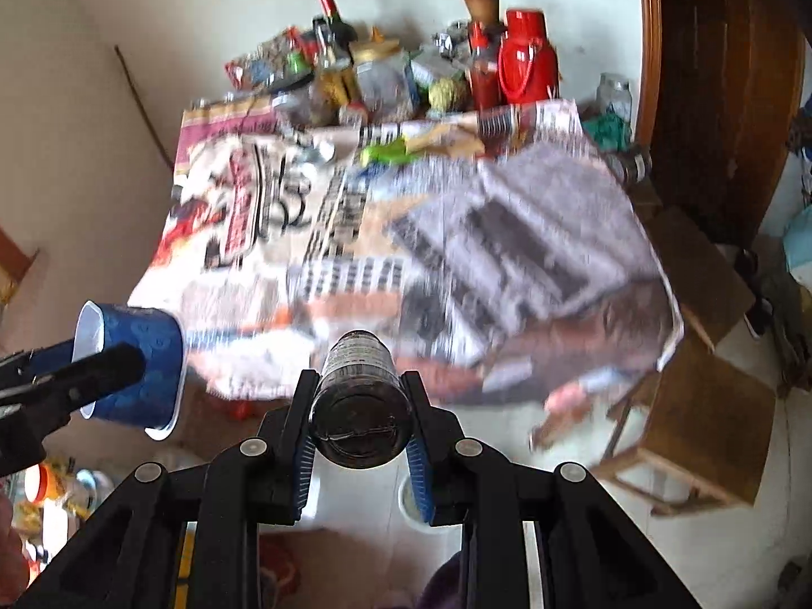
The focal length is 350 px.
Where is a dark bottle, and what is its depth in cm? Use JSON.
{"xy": [360, 404], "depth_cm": 9.3}
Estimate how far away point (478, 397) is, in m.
0.412
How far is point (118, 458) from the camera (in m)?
0.756
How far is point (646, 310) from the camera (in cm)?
25.7
